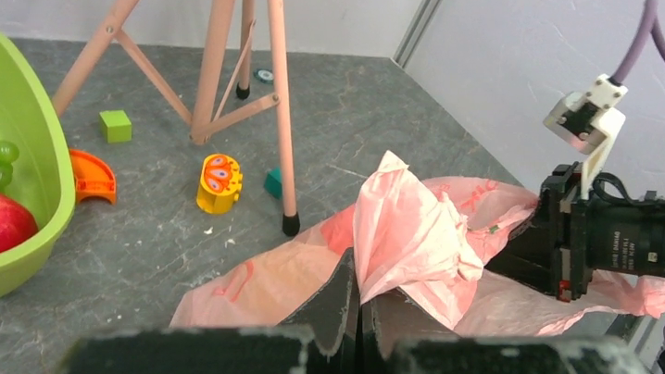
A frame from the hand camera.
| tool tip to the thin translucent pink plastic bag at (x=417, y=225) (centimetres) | 3.5 |
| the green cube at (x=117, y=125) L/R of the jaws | left |
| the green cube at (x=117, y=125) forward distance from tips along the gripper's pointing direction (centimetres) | 26.3 |
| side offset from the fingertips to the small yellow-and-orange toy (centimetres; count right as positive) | -15.6 |
